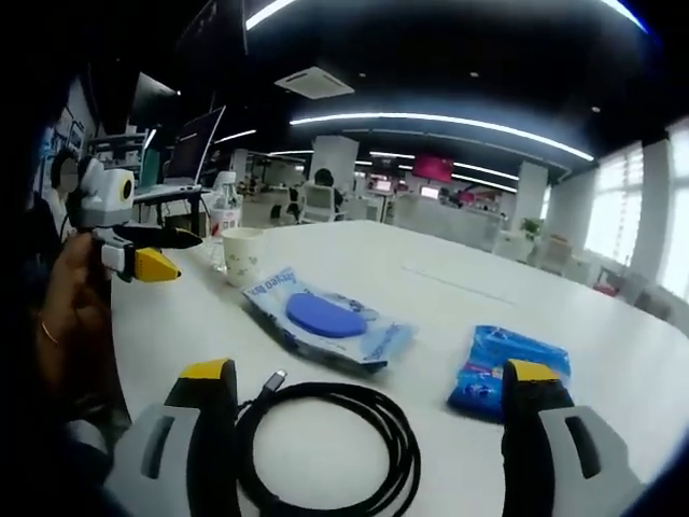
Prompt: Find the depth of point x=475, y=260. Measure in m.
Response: 0.775 metres

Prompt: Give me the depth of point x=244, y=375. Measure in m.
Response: 0.173 metres

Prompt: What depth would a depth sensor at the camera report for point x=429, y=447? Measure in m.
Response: 0.132 metres

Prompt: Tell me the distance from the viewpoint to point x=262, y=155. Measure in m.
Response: 4.647 metres

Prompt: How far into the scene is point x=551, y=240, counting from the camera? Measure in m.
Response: 2.265 metres

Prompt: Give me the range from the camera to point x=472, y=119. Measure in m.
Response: 3.184 metres

